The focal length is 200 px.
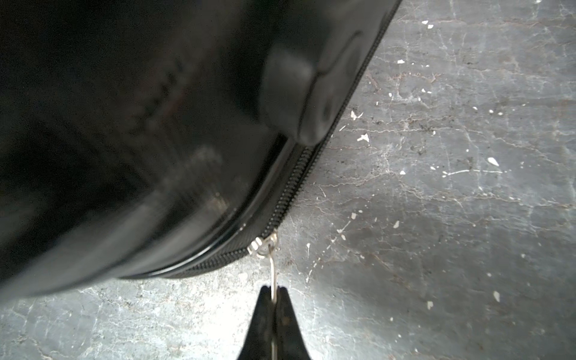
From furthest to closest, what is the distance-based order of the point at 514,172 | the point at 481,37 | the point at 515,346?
the point at 481,37 > the point at 514,172 > the point at 515,346

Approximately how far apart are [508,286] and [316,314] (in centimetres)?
15.2

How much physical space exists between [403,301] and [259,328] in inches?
6.03

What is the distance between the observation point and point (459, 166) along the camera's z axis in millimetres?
182

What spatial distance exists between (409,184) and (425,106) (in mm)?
76

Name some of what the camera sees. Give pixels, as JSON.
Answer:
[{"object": "zippers", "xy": [290, 193]}, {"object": "slider", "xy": [265, 245]}]

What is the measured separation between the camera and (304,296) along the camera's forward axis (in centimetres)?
17.4

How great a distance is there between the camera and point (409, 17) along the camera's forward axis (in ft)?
0.721

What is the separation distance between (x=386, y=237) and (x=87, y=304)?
28.8 centimetres

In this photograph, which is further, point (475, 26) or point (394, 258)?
point (475, 26)

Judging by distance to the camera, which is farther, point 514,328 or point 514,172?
point 514,172

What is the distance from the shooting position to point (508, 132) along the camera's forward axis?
183 millimetres

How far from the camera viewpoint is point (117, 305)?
0.627 feet

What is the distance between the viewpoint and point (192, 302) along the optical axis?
0.602 ft

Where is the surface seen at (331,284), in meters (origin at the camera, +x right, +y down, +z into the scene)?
(0.045, 0.084, 0.174)

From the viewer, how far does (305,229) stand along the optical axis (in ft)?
0.607

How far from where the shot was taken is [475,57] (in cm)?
20.2

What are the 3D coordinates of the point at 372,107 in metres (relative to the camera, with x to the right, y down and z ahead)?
(0.094, -0.069, 0.203)
